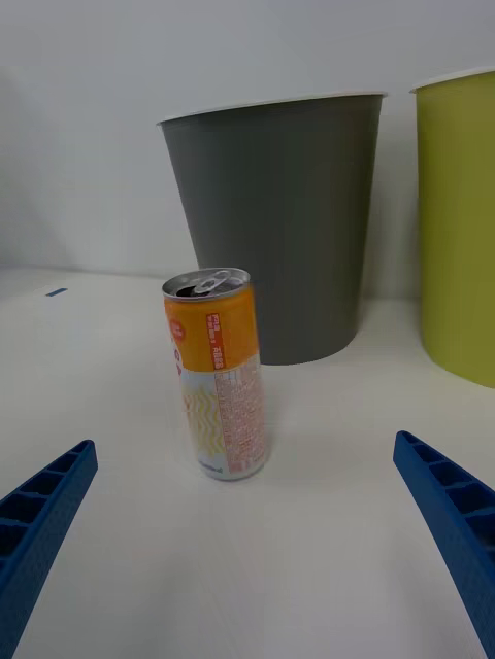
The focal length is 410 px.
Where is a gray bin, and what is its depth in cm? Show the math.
Location: (276, 223)
Edges: (270, 103), (300, 363)
Apparent size = √((300 - 270)² + (363 - 103)²) = 262 px
True size ≈ 22.7 cm
Depth = focal length · true size / apparent size = 410 · 22.7 / 262 = 35.5 cm
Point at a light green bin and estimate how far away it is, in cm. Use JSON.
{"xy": [460, 221], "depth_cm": 29.7}
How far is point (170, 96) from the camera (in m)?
0.526
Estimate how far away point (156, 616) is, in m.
0.198
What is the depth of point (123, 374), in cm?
41.8
